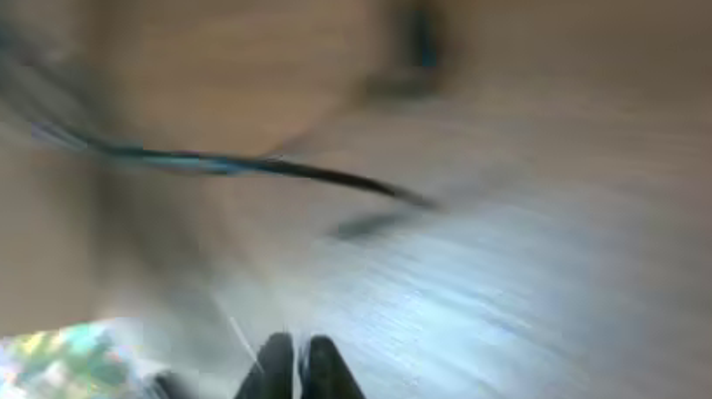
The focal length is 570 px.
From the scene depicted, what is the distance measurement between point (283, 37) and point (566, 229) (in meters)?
0.19

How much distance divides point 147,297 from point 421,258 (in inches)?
17.89

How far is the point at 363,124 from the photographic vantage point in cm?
25.4

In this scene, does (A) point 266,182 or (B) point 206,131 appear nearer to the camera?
(A) point 266,182

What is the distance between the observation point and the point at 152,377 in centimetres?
55.6

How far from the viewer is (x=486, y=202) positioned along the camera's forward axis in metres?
0.20

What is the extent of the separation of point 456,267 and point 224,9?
9.83 inches

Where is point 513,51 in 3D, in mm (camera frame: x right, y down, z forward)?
(51, -48, 185)

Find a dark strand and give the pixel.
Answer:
(250,166)

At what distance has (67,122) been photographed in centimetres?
77.9

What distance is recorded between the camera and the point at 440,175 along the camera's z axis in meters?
0.22

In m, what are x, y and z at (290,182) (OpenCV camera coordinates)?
(-0.037, -0.010, 0.315)

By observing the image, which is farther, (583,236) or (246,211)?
(246,211)

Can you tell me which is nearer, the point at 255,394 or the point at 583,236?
the point at 255,394

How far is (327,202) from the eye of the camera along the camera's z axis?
0.938 feet

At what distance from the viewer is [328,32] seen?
0.27 meters

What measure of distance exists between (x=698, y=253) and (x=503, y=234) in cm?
6.0

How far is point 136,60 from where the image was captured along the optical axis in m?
0.56
